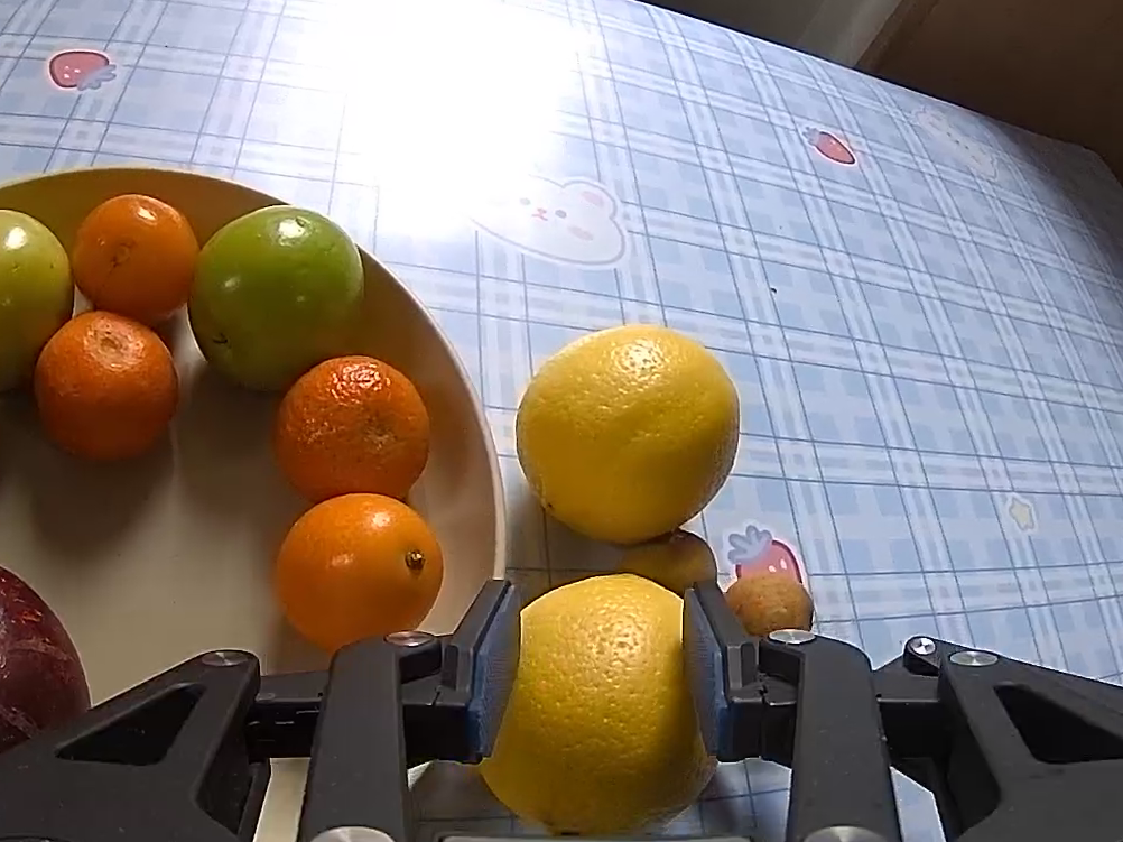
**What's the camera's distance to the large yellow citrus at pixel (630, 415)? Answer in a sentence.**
The large yellow citrus at pixel (630, 415) sits 19.4 cm from the camera.

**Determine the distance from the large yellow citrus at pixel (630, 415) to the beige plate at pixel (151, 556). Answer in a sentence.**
From the large yellow citrus at pixel (630, 415) to the beige plate at pixel (151, 556) it is 11.9 cm.

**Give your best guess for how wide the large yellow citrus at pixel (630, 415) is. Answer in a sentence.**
In reality, the large yellow citrus at pixel (630, 415) is 5.6 cm wide.

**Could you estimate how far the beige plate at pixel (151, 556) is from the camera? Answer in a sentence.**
The distance between the camera and the beige plate at pixel (151, 556) comes out to 17.6 cm.

